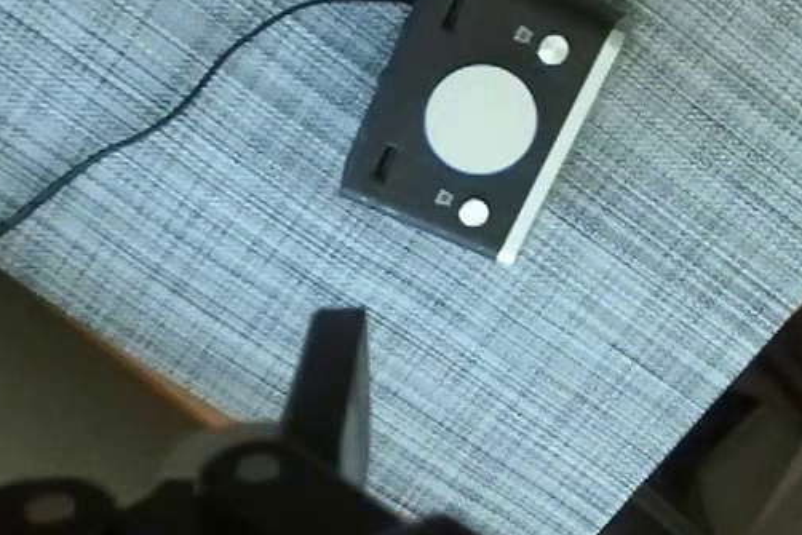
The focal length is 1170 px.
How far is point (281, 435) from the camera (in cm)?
12.2
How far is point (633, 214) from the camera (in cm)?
49.2
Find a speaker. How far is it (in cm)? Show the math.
Position in the image: (483, 112)
Edge pixels: (389, 60), (571, 143)
Span in the image = √((571 − 389)² + (143 − 60)²) = 200 px
Real span ≈ 7.0 cm
Depth = focal length × real span / span in the image = 1170 × 7.0 / 200 = 41.0 cm
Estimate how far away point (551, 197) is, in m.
0.49
